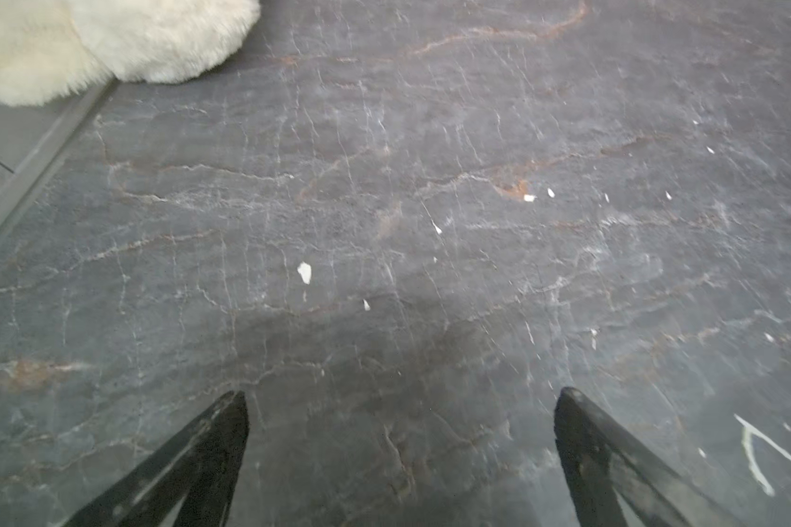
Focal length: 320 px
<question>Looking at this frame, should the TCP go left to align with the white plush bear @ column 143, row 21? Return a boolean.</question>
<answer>true</answer>
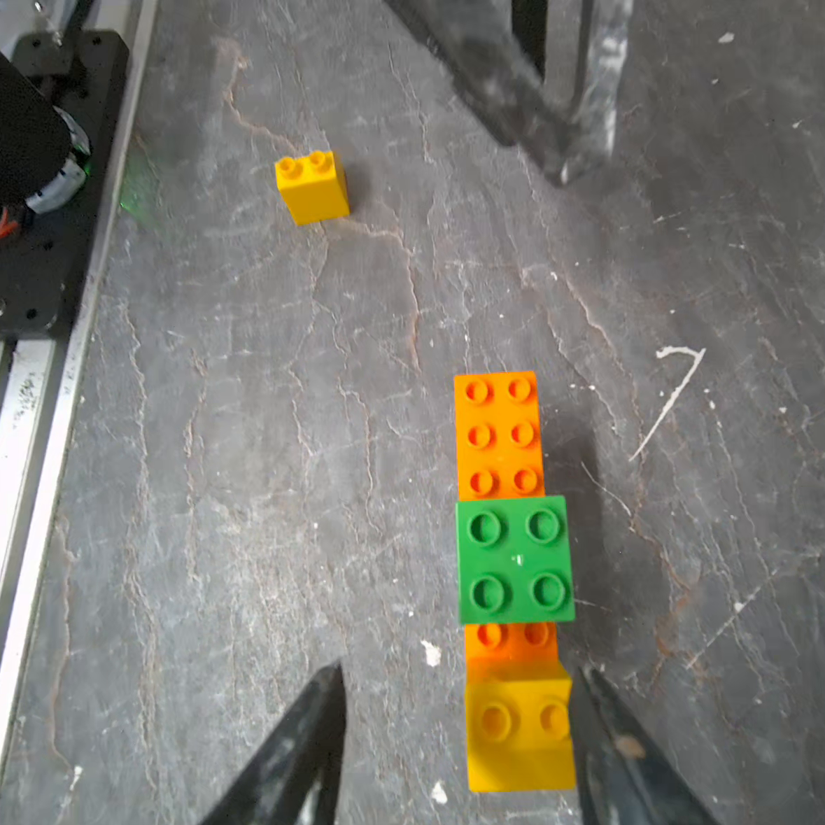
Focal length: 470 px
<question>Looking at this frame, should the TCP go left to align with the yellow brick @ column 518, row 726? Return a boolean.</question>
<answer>false</answer>
